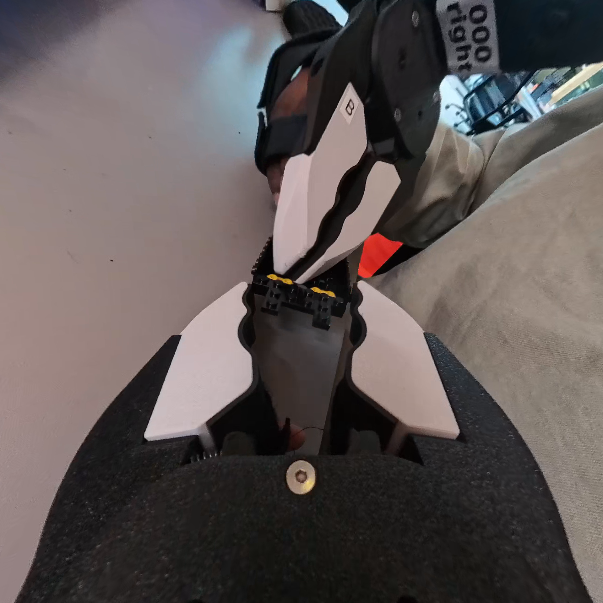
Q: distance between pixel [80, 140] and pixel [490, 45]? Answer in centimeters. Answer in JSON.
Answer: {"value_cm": 21.1}
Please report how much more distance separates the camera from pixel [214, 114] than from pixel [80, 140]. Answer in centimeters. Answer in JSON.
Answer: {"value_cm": 6.1}
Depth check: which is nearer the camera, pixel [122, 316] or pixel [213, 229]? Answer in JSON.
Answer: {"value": "pixel [122, 316]"}
